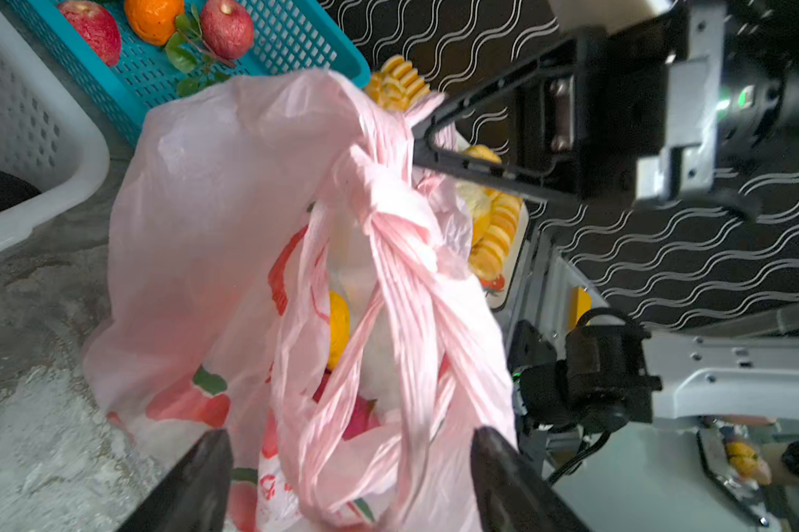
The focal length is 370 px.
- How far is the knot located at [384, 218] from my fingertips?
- 59 mm
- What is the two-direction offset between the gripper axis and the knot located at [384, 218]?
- right: 10 mm and up: 46 mm
